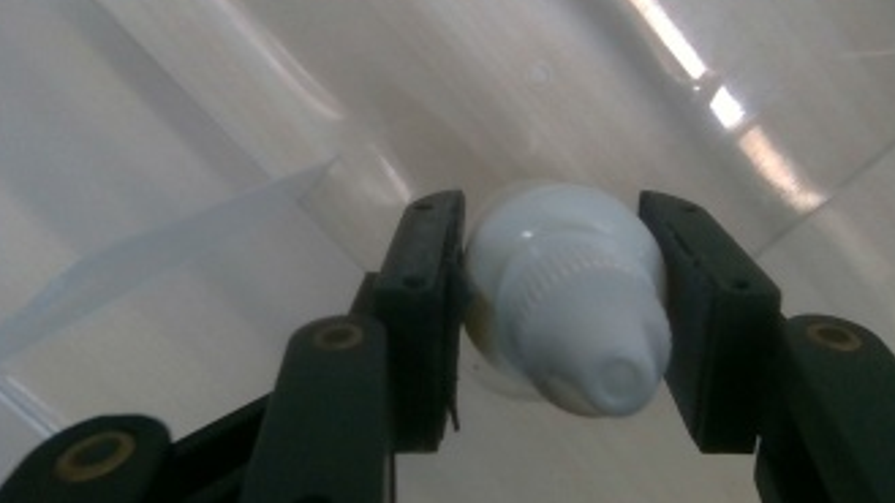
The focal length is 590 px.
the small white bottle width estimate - 26 mm
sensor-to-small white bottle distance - 72 mm
